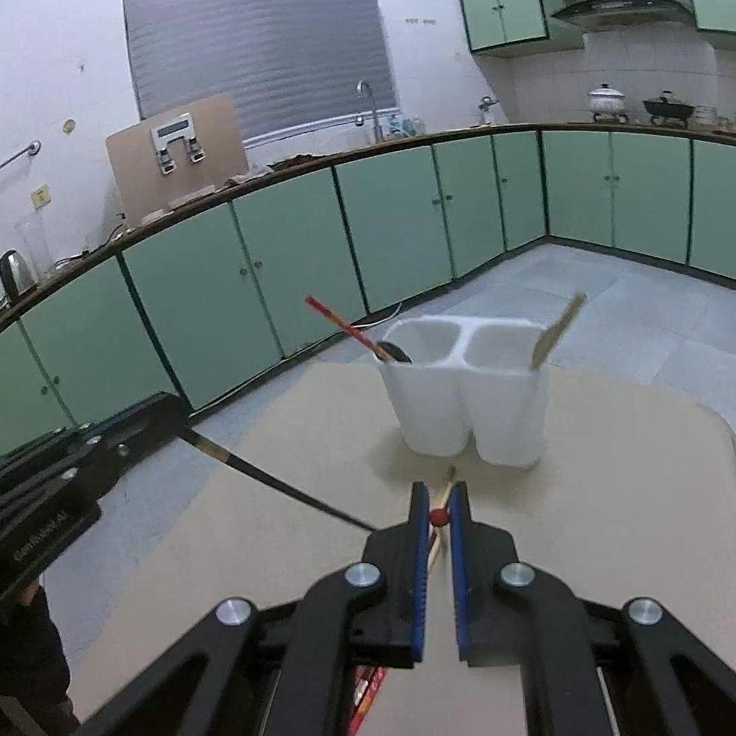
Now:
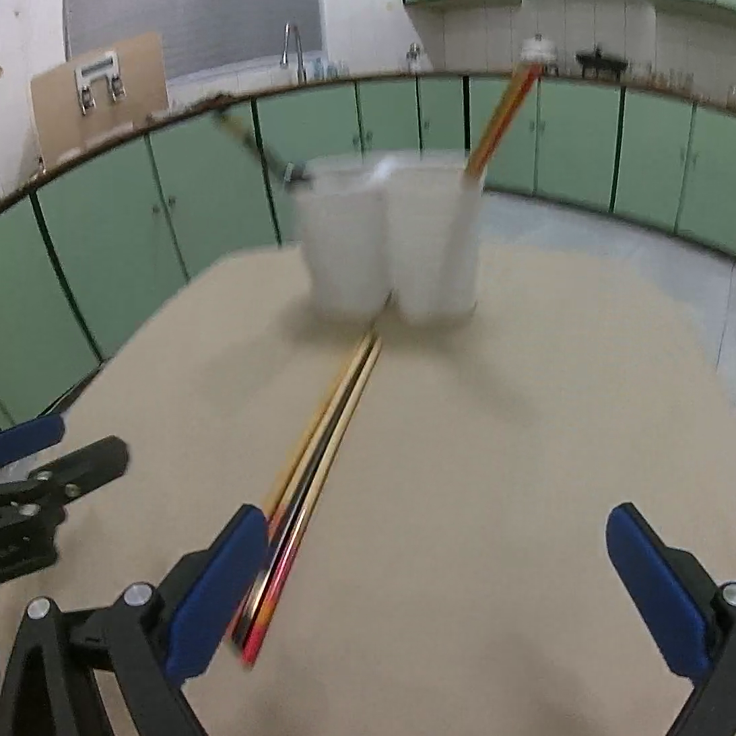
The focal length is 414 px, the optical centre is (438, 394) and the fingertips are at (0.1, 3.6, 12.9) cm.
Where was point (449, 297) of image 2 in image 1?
[519, 453]
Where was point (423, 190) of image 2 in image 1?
[495, 372]
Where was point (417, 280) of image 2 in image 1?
[492, 436]
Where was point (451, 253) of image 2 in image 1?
[519, 419]
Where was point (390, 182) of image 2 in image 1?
[465, 363]
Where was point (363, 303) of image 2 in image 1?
[446, 446]
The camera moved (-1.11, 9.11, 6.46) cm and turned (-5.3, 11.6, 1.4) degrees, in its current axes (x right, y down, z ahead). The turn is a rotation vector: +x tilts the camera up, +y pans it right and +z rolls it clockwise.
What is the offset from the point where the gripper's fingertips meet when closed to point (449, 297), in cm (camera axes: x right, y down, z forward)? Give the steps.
In image 1: (519, 453)
Lens distortion: small
Corrected for the turn = (519, 453) rotated by (5.3, -11.6, -1.4) degrees = (435, 413)
Parallax in y = 413 - 297 = 116 px
Pixels from centre = 413 - 394 = 19 px
Depth = (focal length * move down - pixels from centre * move ahead) / parallax = (414 * 9.11 - 19 * 6.46) / 116 = (3771.54 - 122.74) / 116 = 3648.8 / 116 = 31.5 cm
Right of the camera = (x - centre x) * depth / focal length = (449 - 438) * 31.5 / 414 = 0.8 cm
Down from the camera = (y - centre y) * depth / focal length = (297 - 394) * 31.5 / 414 = -7.4 cm
Offset = (right, down, depth) - fingertips = (0.8, -7.4, 31.5) - (0.1, 3.6, 12.9) = (0.7, -11.0, 18.6) cm
Between the fingers? no
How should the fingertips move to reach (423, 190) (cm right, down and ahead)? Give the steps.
In image 1: (495, 372)
Lens distortion: too large to triangulate
Depth ≈ 25.1 cm
Right of the camera ≈ -1.0 cm
Down from the camera ≈ -13.6 cm
Offset = (right, down, depth) - fingertips = (-1.0, -13.6, 25.1) - (0.1, 3.6, 12.9) = (-1.1, -17.2, 12.2) cm
Between the fingers? no
